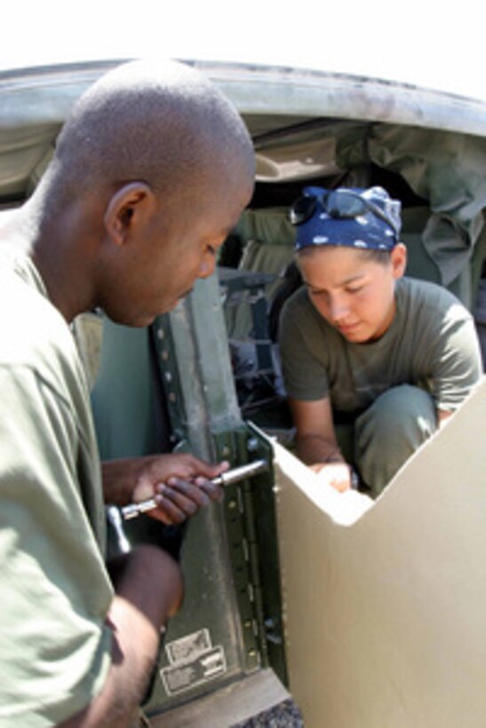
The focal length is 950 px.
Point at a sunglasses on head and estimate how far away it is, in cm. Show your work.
Location: (337, 207)
Endpoints: (292, 204), (388, 215)
Size in the image = √((388 − 292)² + (215 − 204)²) = 97 px
Real size ≈ 15.7 cm
Distance = focal length × real size / size in the image = 950 × 15.7 / 97 = 153.8 cm
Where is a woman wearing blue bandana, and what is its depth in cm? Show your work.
Location: (368, 342)
Endpoints: (349, 190), (378, 494)
Size in the image = √((378 − 349)² + (494 − 190)²) = 305 px
Real size ≈ 51.4 cm
Distance = focal length × real size / size in the image = 950 × 51.4 / 305 = 160.1 cm
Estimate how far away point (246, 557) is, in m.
1.498
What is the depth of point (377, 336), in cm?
163.9
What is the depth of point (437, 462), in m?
1.062
